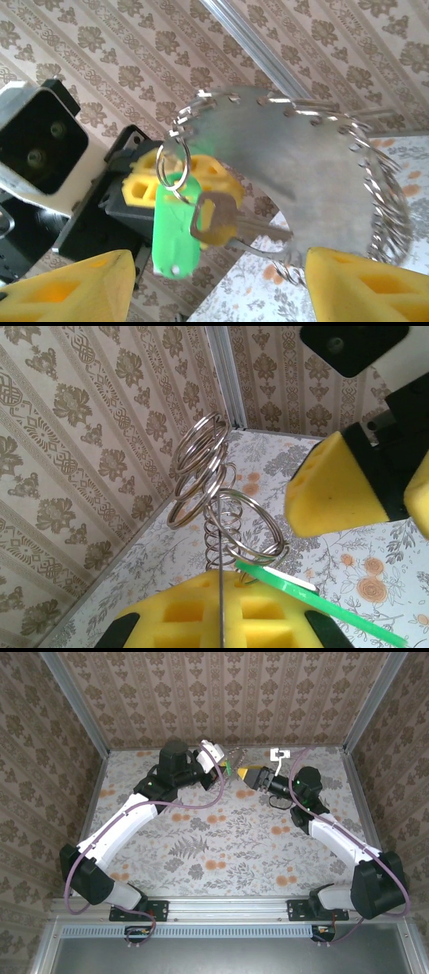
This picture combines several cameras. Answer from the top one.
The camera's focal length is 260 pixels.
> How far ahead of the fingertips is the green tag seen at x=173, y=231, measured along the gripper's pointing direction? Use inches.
1.0 inches
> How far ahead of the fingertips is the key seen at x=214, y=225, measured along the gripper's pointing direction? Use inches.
1.2 inches
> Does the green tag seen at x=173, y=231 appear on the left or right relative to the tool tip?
left
